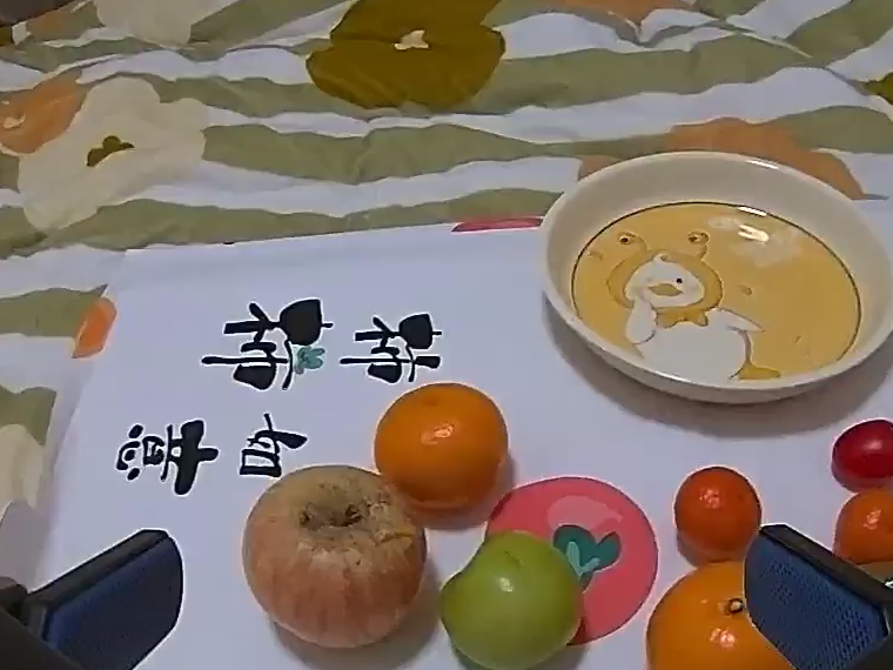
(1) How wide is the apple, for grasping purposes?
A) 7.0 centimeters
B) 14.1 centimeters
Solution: A
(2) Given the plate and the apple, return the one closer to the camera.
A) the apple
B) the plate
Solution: A
